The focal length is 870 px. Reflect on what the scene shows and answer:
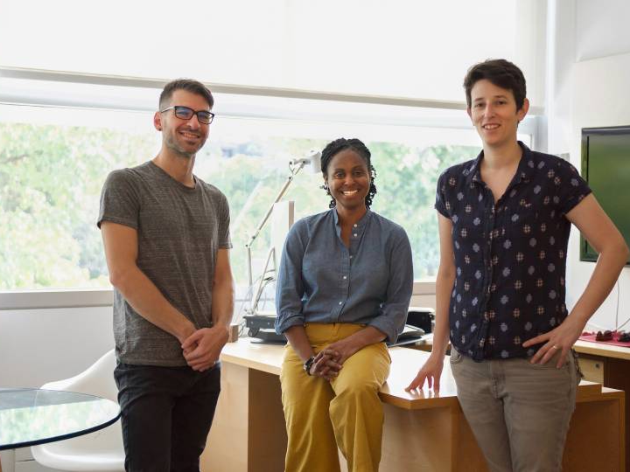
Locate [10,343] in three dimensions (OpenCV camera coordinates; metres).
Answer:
(-1.32, 0.46, 3.81)

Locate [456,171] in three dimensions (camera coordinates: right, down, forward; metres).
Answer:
(0.37, -0.17, 2.30)

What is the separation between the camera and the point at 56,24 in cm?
389

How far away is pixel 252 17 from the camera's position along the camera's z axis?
4.29 m

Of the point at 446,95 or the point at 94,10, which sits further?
the point at 446,95

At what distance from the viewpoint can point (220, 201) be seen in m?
2.50

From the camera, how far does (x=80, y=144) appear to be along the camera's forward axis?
159 inches

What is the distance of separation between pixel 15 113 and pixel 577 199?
8.96 feet

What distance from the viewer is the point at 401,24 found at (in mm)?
4646

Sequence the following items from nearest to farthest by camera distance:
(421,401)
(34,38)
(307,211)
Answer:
(421,401) < (34,38) < (307,211)

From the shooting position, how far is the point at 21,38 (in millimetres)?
3820

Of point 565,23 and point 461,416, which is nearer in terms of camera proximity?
point 461,416

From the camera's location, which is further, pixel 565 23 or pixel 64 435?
pixel 565 23

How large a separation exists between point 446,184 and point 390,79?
2.43m

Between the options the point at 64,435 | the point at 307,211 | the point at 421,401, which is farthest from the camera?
the point at 307,211

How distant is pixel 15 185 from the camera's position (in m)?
3.92

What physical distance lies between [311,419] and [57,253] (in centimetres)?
185

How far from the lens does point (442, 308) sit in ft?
7.71

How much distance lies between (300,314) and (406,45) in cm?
231

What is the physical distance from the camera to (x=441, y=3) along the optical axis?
15.6ft

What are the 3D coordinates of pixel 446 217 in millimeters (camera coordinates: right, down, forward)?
(350, -50, 2314)

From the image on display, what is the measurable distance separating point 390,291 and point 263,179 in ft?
5.78

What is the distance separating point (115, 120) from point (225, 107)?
1.75ft
